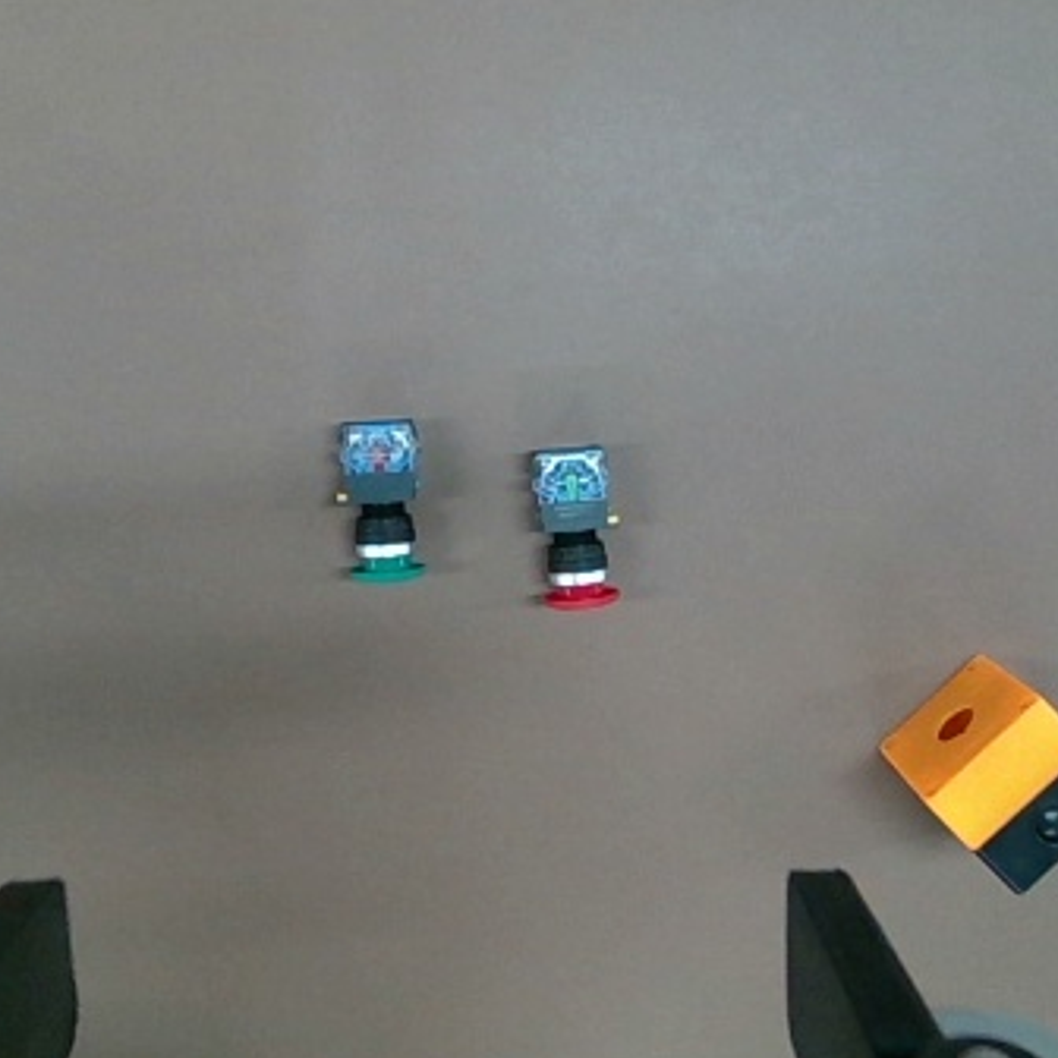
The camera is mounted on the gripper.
Can the hand, opened 2 in, get around the small orange block? Reply YES or NO. NO
Find the depth of the small orange block. (Unit: inches) 21.3 in
